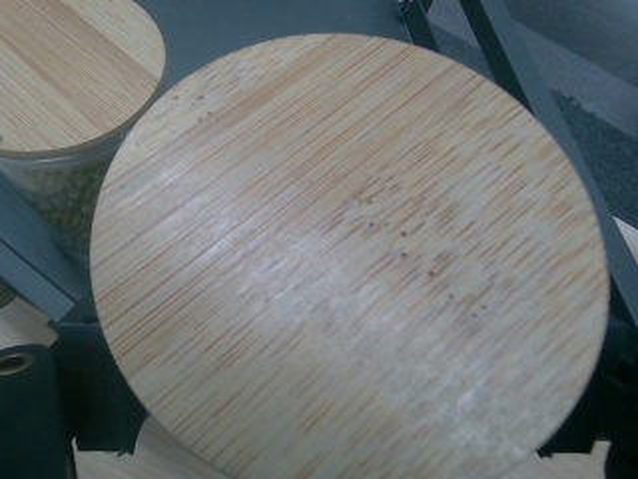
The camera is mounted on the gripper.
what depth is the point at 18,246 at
6.9 inches

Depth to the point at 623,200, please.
52.6 inches

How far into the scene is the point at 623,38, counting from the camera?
63.2 inches

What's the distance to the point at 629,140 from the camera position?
56.8 inches

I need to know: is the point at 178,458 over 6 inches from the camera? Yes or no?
Yes

